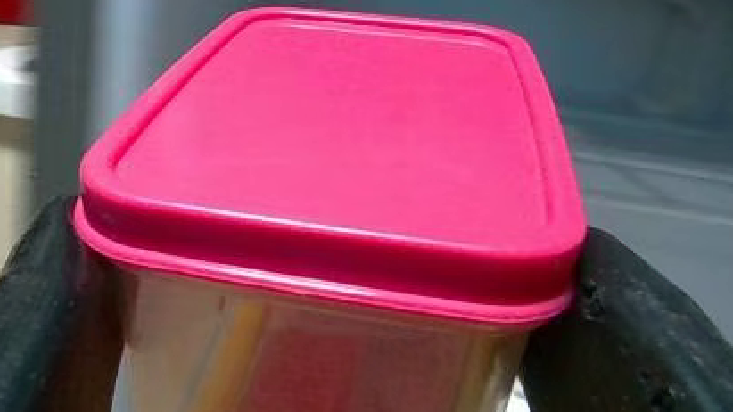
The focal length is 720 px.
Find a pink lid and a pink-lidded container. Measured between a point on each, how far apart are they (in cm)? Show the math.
Pink lid: pixel (330, 156), depth ≈ 9.3 cm
Pink-lidded container: pixel (336, 206), depth ≈ 7.9 cm
Difference in the image plane ≈ 0.6 cm
Depth difference = 9.3 - 7.9 = 1.4 cm
Distance = √(difference in the image plane² + depth difference²) = √(0.6² + 1.4²) = 1.5 cm
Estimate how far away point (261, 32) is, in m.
0.140
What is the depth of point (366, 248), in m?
0.074
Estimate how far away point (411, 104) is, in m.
0.111
